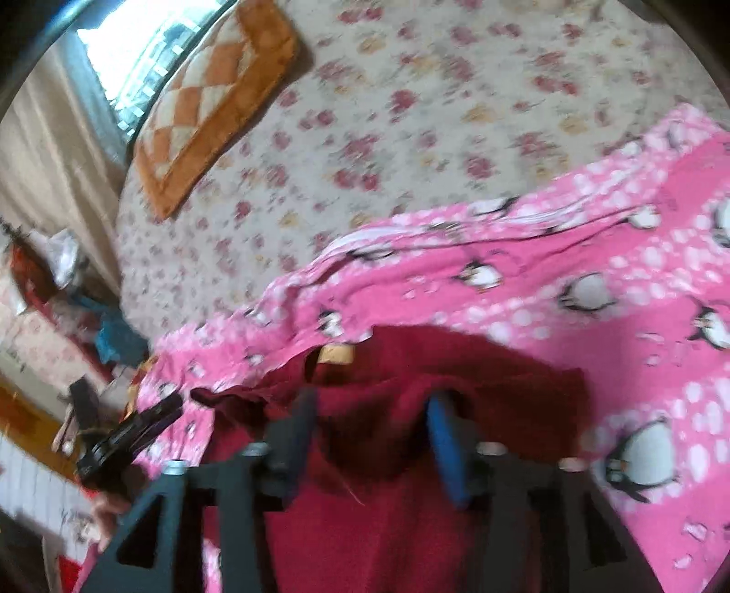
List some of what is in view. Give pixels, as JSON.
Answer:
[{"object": "blue bag", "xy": [114, 338]}]

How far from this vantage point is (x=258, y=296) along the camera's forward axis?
1.318 ft

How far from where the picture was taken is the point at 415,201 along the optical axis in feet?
0.88

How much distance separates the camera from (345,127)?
0.847 ft

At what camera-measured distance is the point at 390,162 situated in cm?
26.2

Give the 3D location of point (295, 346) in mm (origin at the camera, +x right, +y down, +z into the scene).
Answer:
(-103, 33, 393)

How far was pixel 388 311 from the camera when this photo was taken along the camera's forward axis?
0.29 metres

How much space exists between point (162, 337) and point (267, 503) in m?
0.70

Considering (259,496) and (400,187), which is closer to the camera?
(259,496)

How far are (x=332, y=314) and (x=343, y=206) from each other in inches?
5.21

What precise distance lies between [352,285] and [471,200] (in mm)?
155

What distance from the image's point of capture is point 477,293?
0.798 ft

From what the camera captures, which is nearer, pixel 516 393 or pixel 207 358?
pixel 516 393

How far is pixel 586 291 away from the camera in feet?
0.60

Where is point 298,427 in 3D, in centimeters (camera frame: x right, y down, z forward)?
(-2.4, 3.6, 9.1)

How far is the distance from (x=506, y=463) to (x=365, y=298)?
0.26 meters

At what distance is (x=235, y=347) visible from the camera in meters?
0.45

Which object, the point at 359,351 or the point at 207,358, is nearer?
the point at 359,351
